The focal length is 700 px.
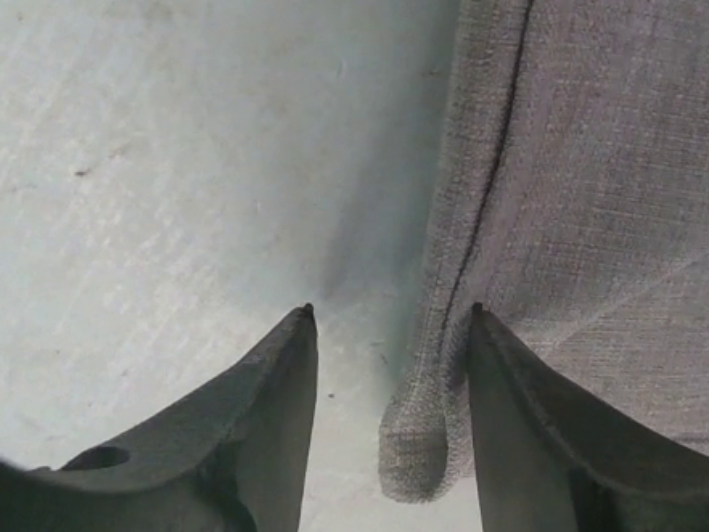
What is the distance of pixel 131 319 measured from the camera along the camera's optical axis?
161 mm

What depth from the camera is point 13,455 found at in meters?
0.174

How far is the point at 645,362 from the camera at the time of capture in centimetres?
17.3

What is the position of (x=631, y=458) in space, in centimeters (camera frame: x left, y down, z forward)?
(-3.0, 2.1, 7.3)

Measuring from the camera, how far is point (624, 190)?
0.501 ft

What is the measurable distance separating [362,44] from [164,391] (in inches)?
3.66

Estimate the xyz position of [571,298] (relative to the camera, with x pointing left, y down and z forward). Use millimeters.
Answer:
(-52, 8, 163)

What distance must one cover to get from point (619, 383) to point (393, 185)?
80 millimetres

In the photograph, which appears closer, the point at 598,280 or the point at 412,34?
the point at 412,34

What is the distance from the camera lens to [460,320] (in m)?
0.161

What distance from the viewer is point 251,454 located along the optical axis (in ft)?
0.272

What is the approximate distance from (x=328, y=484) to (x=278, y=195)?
80 mm

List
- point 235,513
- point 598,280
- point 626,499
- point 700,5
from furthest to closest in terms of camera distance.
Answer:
point 598,280, point 700,5, point 235,513, point 626,499

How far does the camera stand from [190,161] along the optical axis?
0.147 m

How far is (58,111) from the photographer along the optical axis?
0.141 m

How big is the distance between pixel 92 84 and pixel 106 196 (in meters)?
0.023

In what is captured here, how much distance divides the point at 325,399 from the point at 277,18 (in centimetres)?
9.0

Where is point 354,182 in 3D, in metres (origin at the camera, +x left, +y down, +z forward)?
(0.000, -0.018, 0.150)

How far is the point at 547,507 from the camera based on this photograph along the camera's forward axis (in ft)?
0.235

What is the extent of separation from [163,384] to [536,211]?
0.316 feet

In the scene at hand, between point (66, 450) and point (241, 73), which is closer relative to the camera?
point (241, 73)

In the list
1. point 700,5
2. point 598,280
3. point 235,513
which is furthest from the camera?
point 598,280

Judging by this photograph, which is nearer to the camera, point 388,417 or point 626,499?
point 626,499
